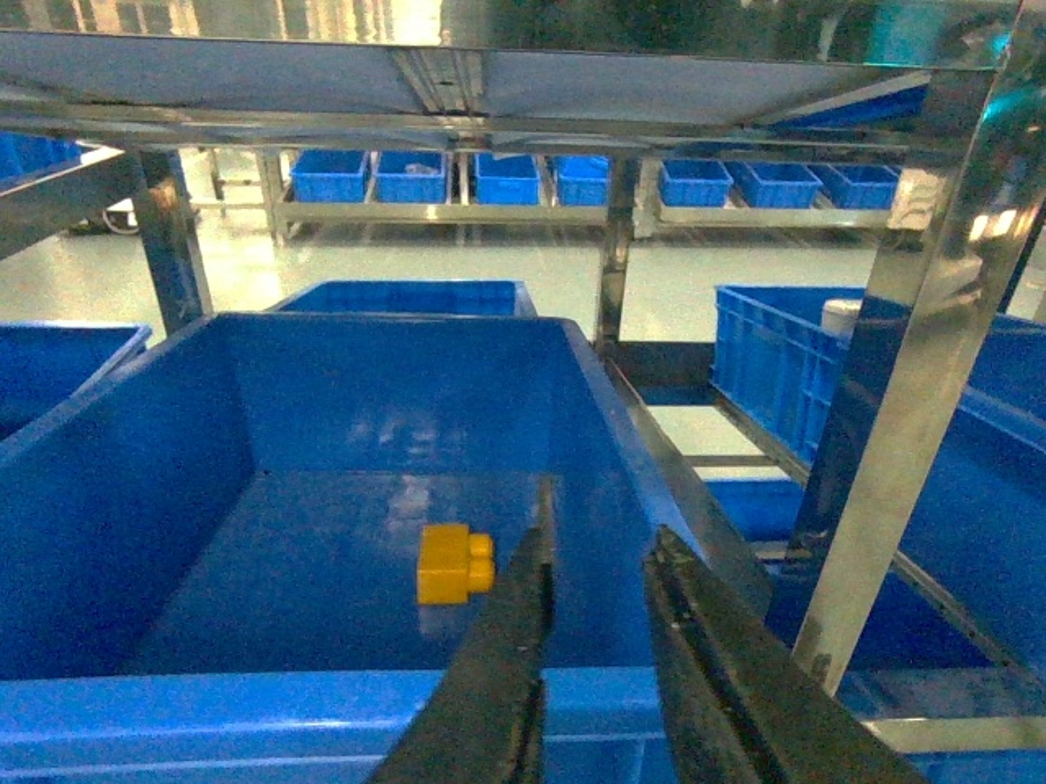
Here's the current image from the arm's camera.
Using the wrist camera's axes, express the position of the deep blue bin seen at 445,298 relative to the orange-yellow block seen at 455,559 as left/right, up/down and forward/back distances.
A. left: 8.5 centimeters, then up: 29.0 centimeters, then forward: 56.3 centimeters B. right: 8.5 centimeters, then down: 29.0 centimeters, then forward: 56.3 centimeters C. right: 8.5 centimeters, then up: 29.0 centimeters, then forward: 56.3 centimeters D. left: 8.5 centimeters, then down: 29.0 centimeters, then forward: 56.3 centimeters
-> A.
Is the orange-yellow block seen at 455,559 too wide to fit between gripper fingers that open to 4 centimeters?
A. No B. Yes
-> B.
